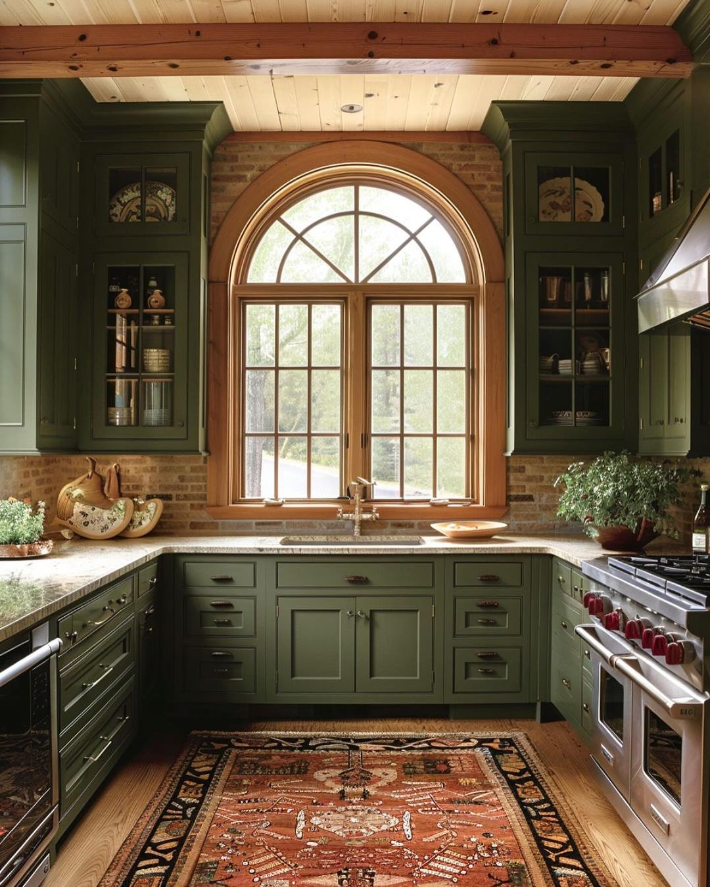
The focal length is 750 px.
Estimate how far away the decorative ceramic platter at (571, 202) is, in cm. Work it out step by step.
Edge pixels: (538, 201), (604, 201)
Real span ~ 35.8 cm
Span in pixels = 604 - 538 = 66 px
Depth = focal length * real span / span in pixels = 750 * 35.8 / 66 = 406.8 cm
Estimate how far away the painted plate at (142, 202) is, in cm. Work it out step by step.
Edge pixels: (109, 202), (176, 201)
Real span ~ 36.2 cm
Span in pixels = sqrt((176 - 109)**2 + (202 - 201)**2) = 67 px
Depth = focal length * real span / span in pixels = 750 * 36.2 / 67 = 405.2 cm
